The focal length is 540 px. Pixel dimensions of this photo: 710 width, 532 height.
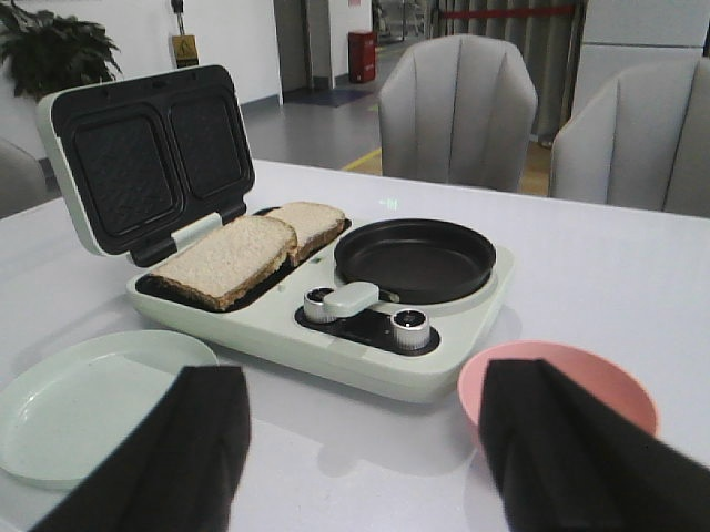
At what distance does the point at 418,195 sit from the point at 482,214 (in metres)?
0.126

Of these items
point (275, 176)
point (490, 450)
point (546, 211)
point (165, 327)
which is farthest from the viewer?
point (275, 176)

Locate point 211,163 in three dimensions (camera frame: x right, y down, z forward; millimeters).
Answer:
(-175, -112, 679)

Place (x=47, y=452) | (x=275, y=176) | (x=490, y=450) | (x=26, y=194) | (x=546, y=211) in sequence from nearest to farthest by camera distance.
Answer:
1. (x=490, y=450)
2. (x=47, y=452)
3. (x=546, y=211)
4. (x=275, y=176)
5. (x=26, y=194)

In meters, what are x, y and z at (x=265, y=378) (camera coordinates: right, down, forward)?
(-0.079, 0.115, 0.503)

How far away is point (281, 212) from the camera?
674 millimetres

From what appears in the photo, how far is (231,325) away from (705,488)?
1.483 feet

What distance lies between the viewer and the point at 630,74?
1.201m

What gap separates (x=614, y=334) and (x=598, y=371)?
0.490 feet

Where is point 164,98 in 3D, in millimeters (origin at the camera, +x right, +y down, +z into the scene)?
(-207, -172, 607)

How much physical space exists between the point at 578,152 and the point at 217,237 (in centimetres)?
91.2

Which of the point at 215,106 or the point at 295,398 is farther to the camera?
the point at 215,106

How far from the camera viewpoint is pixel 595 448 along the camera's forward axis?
0.076 metres

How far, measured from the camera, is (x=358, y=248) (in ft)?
1.964

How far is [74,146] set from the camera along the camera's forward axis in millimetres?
518

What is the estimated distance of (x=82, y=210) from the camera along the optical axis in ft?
1.721

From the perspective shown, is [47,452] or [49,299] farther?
[49,299]

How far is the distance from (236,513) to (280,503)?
0.030 m

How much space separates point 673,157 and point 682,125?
6.9cm

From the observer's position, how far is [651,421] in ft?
1.181

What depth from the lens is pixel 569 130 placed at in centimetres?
120.3

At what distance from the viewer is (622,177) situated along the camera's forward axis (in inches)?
48.44

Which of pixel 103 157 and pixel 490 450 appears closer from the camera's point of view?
pixel 490 450
